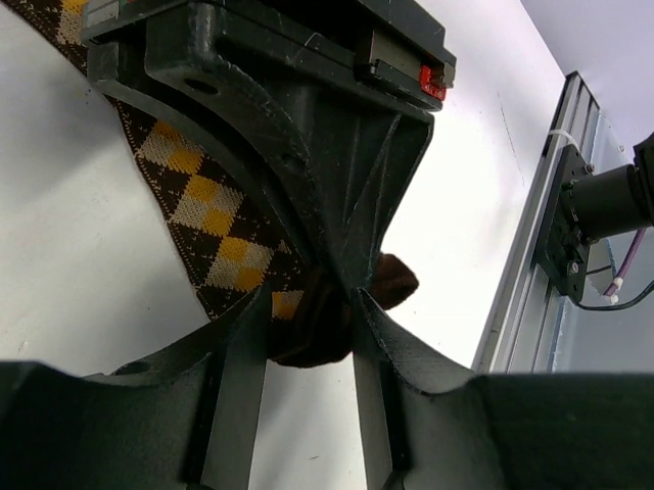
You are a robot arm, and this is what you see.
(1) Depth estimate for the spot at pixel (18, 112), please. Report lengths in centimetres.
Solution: That's 14.7 cm.
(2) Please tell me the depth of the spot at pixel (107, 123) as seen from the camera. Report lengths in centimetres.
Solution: 16.5 cm or so.
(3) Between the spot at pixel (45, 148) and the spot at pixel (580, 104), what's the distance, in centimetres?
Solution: ~63.7 cm
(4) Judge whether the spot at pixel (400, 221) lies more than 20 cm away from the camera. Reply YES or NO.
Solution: YES.
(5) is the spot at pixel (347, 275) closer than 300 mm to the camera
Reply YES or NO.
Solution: YES.
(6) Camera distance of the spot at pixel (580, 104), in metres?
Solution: 0.555 m or so.
